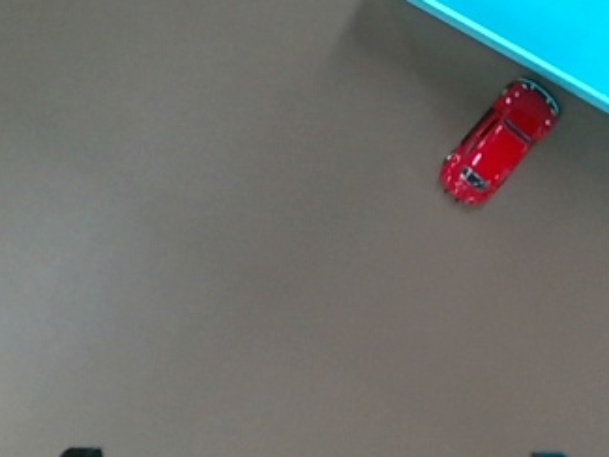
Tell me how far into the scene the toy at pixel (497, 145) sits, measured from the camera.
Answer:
539 millimeters
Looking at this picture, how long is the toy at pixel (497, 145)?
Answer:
106 millimeters
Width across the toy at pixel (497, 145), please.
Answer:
43 millimeters
